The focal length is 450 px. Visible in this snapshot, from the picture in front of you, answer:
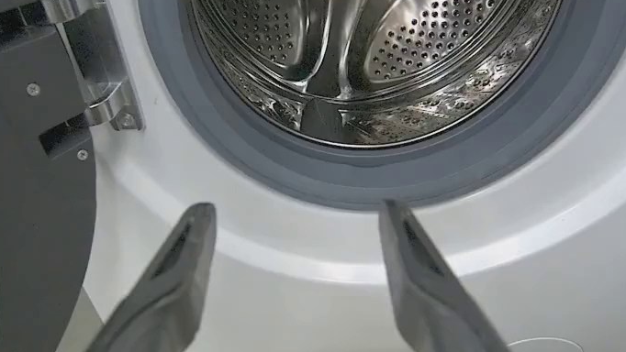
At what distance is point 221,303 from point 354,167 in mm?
202

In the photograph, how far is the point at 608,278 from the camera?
42.1 centimetres

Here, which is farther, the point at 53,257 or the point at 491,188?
the point at 491,188

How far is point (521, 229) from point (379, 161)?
146 millimetres

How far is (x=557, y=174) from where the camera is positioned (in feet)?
1.235

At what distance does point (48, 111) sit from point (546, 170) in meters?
0.378

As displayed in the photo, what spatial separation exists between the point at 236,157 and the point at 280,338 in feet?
0.791

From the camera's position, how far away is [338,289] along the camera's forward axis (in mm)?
448

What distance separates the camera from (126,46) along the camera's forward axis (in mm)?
329

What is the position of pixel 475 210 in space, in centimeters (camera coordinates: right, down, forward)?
(14.4, 3.1, 40.4)

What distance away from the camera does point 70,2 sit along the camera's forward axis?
11.19 inches

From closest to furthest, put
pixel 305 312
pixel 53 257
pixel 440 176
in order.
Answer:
pixel 53 257 < pixel 440 176 < pixel 305 312

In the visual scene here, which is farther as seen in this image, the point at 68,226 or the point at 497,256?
the point at 497,256

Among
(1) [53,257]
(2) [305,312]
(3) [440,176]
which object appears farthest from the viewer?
(2) [305,312]

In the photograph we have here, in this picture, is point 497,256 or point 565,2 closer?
point 565,2

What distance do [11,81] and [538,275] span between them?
44.8 centimetres

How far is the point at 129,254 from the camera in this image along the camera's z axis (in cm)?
43.1

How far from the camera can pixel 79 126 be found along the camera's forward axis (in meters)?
0.314

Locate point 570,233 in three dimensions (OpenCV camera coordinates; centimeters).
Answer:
(22.2, 5.0, 38.9)

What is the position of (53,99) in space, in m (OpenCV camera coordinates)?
(-0.167, -0.049, 0.283)

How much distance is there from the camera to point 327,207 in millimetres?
413

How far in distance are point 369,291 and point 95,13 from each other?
338 mm

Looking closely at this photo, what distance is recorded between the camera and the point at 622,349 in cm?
49.3
